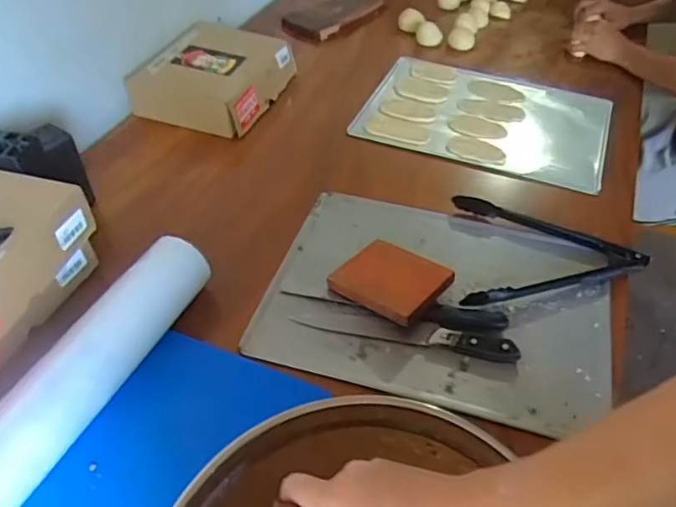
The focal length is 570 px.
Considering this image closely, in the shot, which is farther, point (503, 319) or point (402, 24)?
point (402, 24)

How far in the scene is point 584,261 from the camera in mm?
832

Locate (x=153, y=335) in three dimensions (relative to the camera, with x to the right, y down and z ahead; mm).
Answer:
(-217, 97, 679)

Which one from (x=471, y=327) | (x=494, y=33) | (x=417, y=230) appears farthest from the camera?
(x=494, y=33)

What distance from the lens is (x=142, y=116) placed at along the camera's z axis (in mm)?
1074

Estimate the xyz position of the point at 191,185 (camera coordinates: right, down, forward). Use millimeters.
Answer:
(-248, -115, 974)

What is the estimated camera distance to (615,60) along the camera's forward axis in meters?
1.337

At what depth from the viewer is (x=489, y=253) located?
0.841 meters

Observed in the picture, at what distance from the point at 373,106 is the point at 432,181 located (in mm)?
218

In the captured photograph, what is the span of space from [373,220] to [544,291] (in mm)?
276

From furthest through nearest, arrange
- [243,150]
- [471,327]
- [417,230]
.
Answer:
[243,150] → [417,230] → [471,327]

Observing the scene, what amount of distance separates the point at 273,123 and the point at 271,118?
0.015 metres

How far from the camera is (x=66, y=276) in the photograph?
0.766 metres

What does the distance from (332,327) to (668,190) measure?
1020mm

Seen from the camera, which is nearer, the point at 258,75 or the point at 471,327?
the point at 471,327

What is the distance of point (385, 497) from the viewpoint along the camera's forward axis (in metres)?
0.336

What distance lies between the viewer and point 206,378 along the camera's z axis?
674 mm

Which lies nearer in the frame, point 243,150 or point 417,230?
point 417,230

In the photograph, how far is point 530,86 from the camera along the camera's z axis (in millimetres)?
1208

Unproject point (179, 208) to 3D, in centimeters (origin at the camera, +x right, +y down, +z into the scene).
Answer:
(-25.8, -7.3, 93.9)

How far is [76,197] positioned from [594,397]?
0.684 m

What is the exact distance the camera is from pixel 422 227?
0.875 m

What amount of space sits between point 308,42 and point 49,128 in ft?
2.374
